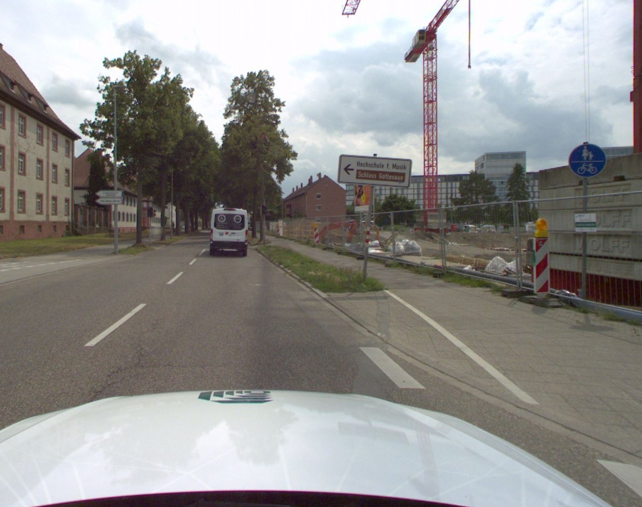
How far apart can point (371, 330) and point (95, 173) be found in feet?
206

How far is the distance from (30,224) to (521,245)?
3937 cm

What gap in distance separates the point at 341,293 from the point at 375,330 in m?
3.53

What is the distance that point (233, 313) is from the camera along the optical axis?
25.4ft

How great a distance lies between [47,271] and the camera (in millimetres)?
12914

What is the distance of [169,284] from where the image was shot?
1096 cm

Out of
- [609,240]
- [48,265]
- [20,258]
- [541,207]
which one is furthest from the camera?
[20,258]

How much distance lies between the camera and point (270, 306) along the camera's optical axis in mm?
8599

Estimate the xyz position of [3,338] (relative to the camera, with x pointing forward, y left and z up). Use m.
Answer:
(5.36, 4.34, -1.18)

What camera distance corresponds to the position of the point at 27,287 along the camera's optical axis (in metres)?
9.66

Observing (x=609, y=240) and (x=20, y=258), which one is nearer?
(x=609, y=240)

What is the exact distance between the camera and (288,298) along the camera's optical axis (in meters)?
9.69

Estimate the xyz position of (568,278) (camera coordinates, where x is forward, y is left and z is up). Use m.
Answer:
(13.03, -6.10, -0.57)

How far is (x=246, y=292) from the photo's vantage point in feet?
33.9

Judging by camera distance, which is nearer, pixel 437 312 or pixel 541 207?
pixel 437 312

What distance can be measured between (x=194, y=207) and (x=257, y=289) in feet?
218

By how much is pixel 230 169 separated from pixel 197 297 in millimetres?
36899

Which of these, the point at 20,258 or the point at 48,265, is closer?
the point at 48,265

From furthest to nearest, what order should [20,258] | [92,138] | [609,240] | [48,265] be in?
[92,138], [20,258], [48,265], [609,240]

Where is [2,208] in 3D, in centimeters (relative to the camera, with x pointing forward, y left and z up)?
(3048, 2533, 338)

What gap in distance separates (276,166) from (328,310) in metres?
34.8

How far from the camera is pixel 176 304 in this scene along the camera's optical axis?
8.39 metres

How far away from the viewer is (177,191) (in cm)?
4987
